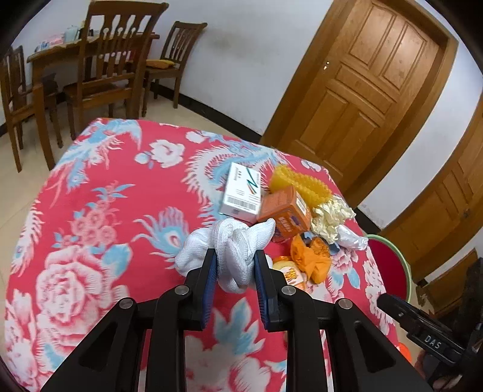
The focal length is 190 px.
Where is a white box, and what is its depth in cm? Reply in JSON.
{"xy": [242, 199], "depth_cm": 23.5}
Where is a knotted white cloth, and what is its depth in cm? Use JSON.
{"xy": [235, 242], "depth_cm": 11.2}
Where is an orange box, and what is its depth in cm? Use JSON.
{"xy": [286, 206], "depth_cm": 19.6}
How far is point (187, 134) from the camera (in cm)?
32.5
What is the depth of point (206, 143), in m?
0.328
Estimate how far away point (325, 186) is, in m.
0.227
